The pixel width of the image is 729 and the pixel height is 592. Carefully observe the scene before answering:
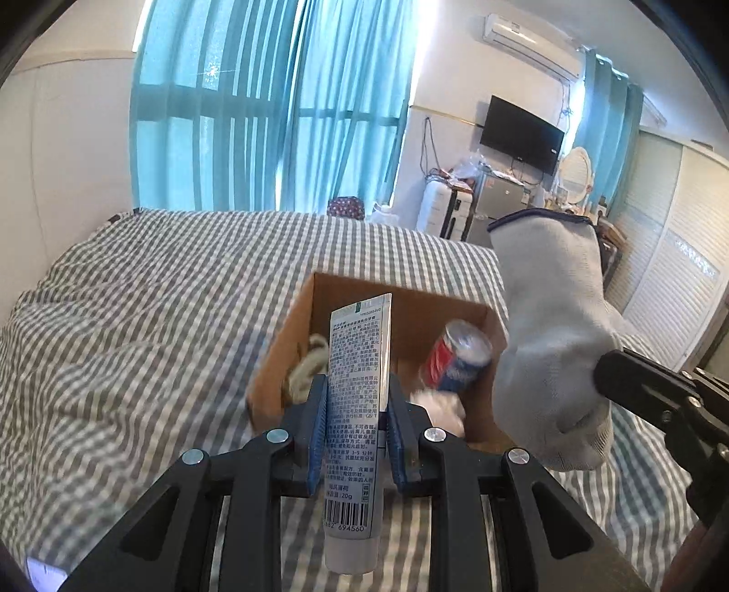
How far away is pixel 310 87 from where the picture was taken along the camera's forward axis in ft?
5.380

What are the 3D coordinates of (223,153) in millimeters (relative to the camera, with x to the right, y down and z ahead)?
(-620, -757, 1086)

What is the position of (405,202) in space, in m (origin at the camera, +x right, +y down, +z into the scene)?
(0.414, -0.873, 2.106)

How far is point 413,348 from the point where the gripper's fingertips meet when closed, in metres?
0.236

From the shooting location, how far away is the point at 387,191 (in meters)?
2.145

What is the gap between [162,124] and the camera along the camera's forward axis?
0.635m

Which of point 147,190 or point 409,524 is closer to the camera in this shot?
point 409,524

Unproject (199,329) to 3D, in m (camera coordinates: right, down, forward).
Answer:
(-0.204, 0.023, 0.332)

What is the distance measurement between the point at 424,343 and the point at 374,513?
0.926ft

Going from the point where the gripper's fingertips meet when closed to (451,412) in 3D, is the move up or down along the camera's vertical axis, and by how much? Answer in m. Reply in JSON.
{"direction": "down", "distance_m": 0.059}

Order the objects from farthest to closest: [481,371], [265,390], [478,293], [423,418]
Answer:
[478,293] → [481,371] → [265,390] → [423,418]

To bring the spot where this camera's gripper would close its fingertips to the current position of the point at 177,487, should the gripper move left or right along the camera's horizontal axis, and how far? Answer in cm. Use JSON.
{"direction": "left", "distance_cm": 4.4}

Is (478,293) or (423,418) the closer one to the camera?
(423,418)

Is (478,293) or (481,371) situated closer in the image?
(481,371)

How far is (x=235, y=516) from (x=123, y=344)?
379 mm

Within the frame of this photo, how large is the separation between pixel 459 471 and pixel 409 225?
2307 mm

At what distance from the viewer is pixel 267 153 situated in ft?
5.401

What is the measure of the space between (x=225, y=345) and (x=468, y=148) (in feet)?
7.196

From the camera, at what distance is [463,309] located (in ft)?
1.029

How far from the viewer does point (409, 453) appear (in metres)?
0.069

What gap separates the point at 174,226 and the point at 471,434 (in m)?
0.703

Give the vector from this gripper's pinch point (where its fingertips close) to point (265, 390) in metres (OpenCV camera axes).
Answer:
(-0.066, 0.025, 0.067)

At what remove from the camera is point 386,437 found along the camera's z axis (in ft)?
0.293

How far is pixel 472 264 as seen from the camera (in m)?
0.543

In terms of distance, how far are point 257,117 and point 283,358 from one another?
66.32 inches

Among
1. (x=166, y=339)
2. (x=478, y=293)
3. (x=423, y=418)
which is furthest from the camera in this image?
(x=478, y=293)

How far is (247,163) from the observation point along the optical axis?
137.4 cm
